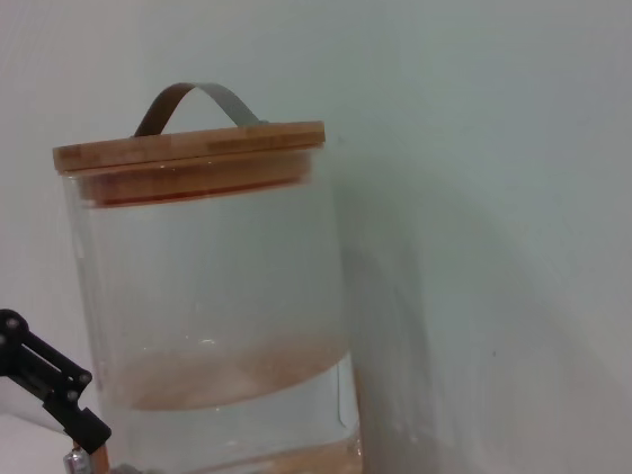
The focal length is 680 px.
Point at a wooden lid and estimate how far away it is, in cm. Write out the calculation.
Position in the image: (91, 158)
Opposite edges: (54, 162), (324, 130)
Size in the image = sqrt((324 - 54)^2 + (162 - 130)^2) = 272 px
Real size ≈ 14.3 cm
Depth = focal length * real size / size in the image = 680 * 14.3 / 272 = 35.8 cm
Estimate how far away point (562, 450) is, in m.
0.43
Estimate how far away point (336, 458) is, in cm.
39.5
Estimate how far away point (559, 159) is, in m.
0.40
